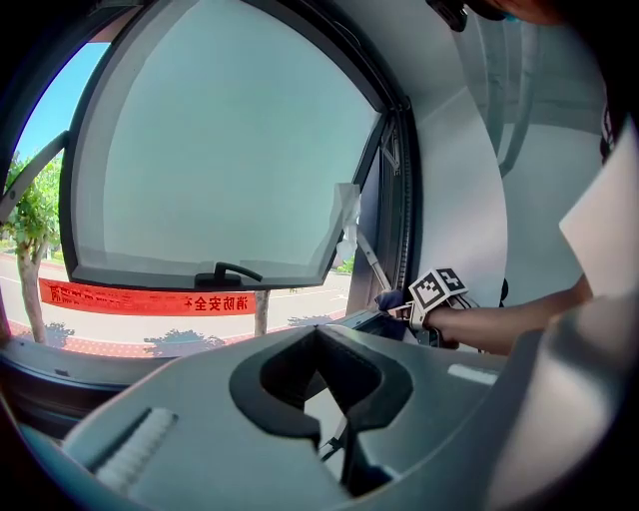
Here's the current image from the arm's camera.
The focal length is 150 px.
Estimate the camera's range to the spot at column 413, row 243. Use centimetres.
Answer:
roughly 42.0 centimetres
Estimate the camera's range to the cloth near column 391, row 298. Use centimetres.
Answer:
roughly 35.9 centimetres
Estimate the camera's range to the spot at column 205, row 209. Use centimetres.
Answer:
roughly 29.2 centimetres
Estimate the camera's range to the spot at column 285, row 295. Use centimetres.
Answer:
roughly 371.2 centimetres
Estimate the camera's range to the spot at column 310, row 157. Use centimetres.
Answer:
roughly 39.9 centimetres
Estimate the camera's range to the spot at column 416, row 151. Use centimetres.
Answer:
roughly 41.8 centimetres
